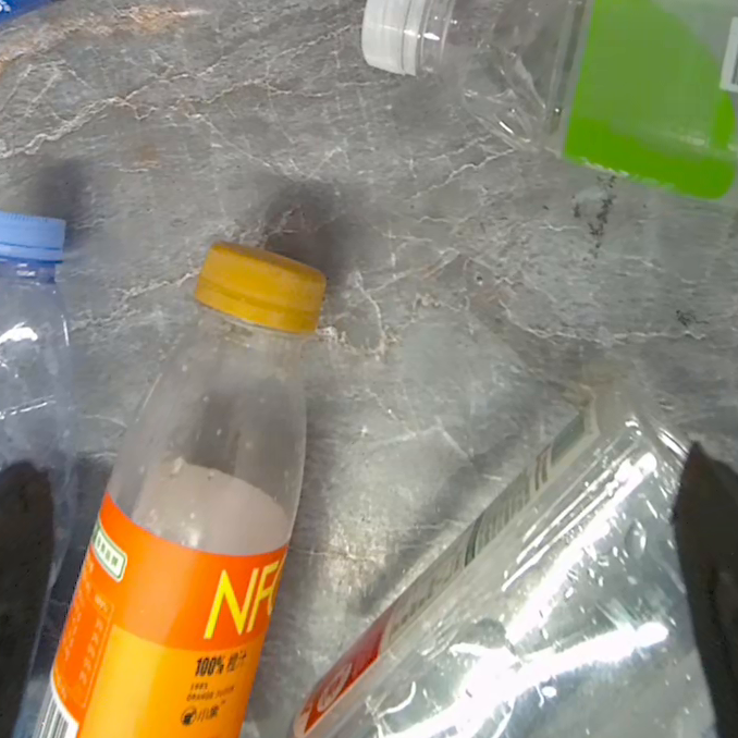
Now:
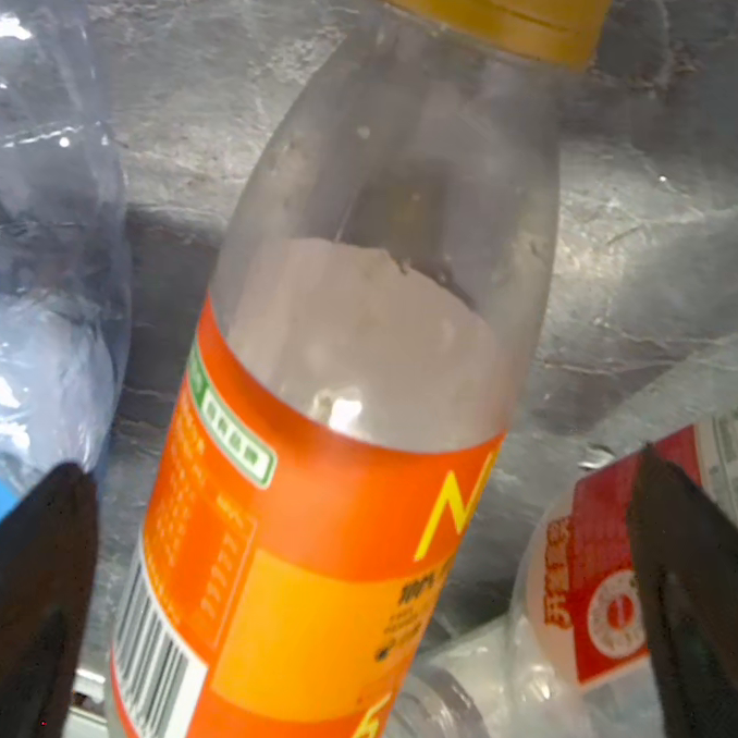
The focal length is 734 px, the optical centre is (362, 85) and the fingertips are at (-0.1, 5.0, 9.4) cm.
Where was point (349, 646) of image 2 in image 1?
[164, 705]
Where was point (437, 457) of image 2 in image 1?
[218, 558]
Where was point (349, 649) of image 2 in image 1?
[164, 708]
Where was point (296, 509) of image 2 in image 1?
[136, 594]
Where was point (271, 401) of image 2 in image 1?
[127, 523]
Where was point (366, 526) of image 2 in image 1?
[174, 605]
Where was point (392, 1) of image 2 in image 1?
[203, 303]
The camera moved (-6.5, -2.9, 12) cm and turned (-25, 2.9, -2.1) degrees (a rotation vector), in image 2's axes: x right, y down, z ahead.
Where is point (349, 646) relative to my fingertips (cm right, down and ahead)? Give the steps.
In image 1: (164, 705)
Lens distortion: small
Without the rotation = (164, 705) rotated by (25, -2.9, 2.1) degrees = (156, 282)
Shift in y = 282 − 646 = -364 px
Pixels from centre = 282 − 85 = 197 px
Depth = (focal length × move down − pixels from centre × move ahead) / shift = (734 × (-2.9) − 197 × 12) / (-364) = (-2128.6 − 2364) / (-364) = -4492.6 / (-364) = 12.3 cm
Right of the camera ≈ -0.2 cm
Down from the camera ≈ 8.8 cm
Offset = (right, down, depth) − fingertips = (-0.2, 8.8, 12.3) − (-0.1, 5.0, 9.4) = (-0.1, 3.8, 2.9) cm
Between the fingers? no
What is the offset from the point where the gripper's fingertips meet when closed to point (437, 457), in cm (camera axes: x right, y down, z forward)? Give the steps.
In image 1: (218, 558)
Lens distortion: small, but non-square pixels can throw off triangulation
Depth ≈ 11.0 cm
Right of the camera ≈ 1.1 cm
Down from the camera ≈ 5.2 cm
Offset = (right, down, depth) − fingertips = (1.1, 5.2, 11.0) − (-0.1, 5.0, 9.4) = (1.2, 0.2, 1.6) cm
Between the fingers? maybe
